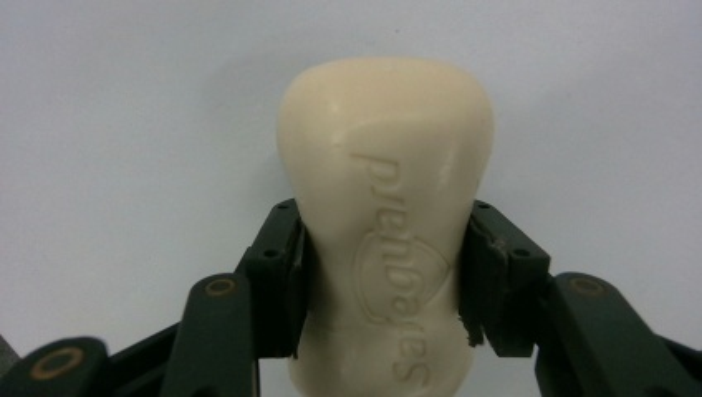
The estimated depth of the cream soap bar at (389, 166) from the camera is 7.6cm.
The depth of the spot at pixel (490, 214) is 9.1cm.
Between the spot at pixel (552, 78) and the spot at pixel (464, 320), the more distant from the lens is the spot at pixel (552, 78).
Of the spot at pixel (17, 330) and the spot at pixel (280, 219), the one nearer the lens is the spot at pixel (280, 219).
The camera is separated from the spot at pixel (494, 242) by 7.8cm.
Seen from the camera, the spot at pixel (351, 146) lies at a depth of 7.6cm.
